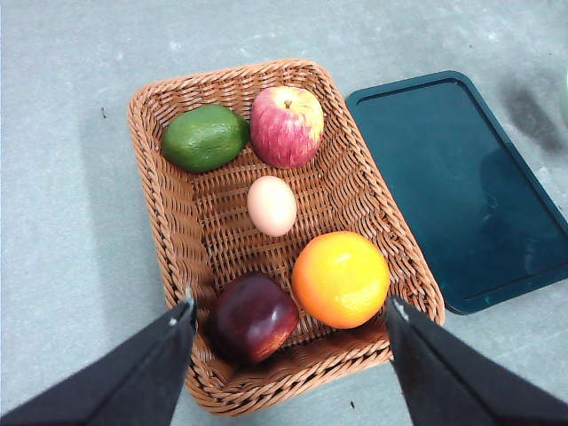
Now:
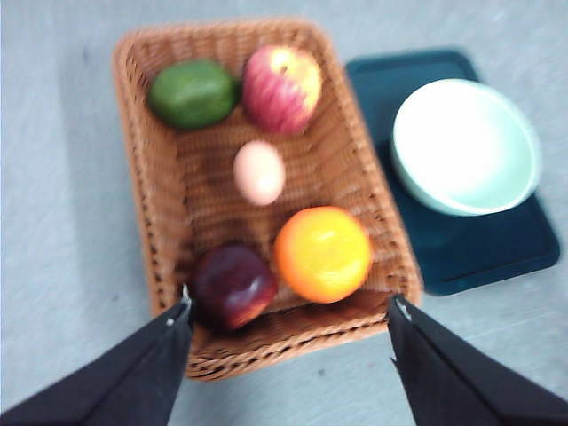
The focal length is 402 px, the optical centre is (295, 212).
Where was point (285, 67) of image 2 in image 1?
[289, 101]
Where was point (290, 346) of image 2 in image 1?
[316, 374]
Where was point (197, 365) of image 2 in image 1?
[223, 399]
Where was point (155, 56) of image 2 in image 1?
[167, 106]
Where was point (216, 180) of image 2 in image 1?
[231, 217]
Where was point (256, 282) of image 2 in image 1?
[277, 310]
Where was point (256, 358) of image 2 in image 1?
[282, 388]
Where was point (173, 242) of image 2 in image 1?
[194, 279]
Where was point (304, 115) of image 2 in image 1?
[312, 145]
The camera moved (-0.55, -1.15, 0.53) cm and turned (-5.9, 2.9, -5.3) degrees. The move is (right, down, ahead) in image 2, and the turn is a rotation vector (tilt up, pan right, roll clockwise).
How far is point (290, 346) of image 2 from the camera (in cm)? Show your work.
Same point in image 1: (316, 374)
Lens distortion: small
Corrected for the turn = (316, 374) rotated by (5.9, -2.9, 5.3) degrees = (283, 328)
Shift in y = 328 - 346 = -18 px
Pixels from centre = 328 - 212 = 116 px
Depth = (focal length * move down - pixels from centre * move ahead) / shift = (402 * (-1.15) - 116 * 0.53) / (-18) = (-462.3 - 61.48) / (-18) = -523.78 / (-18) = 29.1 cm
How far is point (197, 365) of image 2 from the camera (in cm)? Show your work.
Same point in image 1: (223, 399)
Lens distortion: small
Corrected for the turn = (223, 399) rotated by (5.9, -2.9, 5.3) degrees = (190, 345)
Shift in y = 345 - 365 = -20 px
Pixels from centre = 345 - 212 = 133 px
Depth = (focal length * move down - pixels from centre * move ahead) / shift = (402 * (-1.15) - 133 * 0.53) / (-20) = (-462.3 - 70.49) / (-20) = -532.79 / (-20) = 26.6 cm
